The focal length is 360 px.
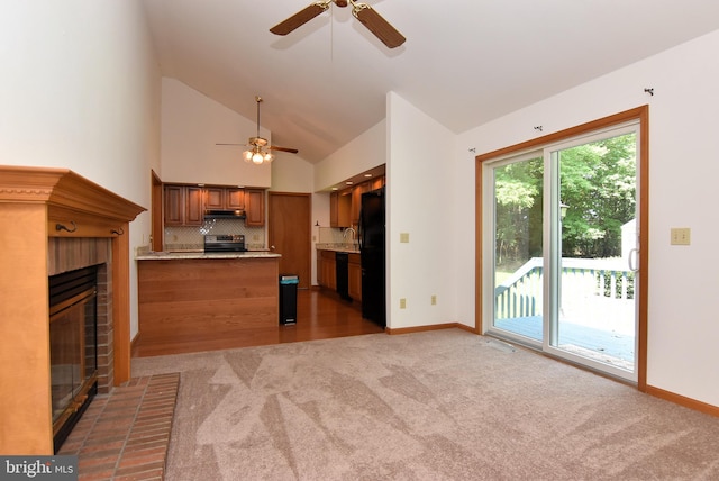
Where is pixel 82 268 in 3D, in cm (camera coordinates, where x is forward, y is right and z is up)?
(204, -158, -16)

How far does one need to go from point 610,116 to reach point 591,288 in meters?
1.47

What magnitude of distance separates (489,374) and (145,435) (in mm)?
2449

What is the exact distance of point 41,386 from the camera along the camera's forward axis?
139 centimetres

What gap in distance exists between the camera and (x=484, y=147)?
13.6ft

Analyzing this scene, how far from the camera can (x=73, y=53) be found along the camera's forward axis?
2.07m

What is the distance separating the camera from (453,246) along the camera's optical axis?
15.0ft

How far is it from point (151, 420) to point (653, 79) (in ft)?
13.2

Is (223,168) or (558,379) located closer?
(558,379)

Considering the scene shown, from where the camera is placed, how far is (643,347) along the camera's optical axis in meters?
2.65

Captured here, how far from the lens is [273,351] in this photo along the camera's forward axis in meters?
3.54

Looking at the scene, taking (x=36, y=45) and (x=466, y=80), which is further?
(x=466, y=80)

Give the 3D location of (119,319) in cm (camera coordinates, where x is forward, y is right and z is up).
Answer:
(265, -178, -59)

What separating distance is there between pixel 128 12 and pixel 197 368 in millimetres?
3340

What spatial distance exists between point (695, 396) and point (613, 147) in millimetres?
1906

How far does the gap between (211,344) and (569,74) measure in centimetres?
421

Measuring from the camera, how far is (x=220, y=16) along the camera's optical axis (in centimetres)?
375

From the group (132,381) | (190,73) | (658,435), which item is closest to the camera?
(658,435)

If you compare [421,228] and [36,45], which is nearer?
[36,45]

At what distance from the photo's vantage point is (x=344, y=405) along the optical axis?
2391 millimetres

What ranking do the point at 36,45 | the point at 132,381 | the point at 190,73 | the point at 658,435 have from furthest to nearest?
the point at 190,73 > the point at 132,381 > the point at 658,435 > the point at 36,45

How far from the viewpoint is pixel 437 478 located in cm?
166

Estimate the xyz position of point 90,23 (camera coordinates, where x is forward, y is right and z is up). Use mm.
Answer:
(2340, -1759, 1421)
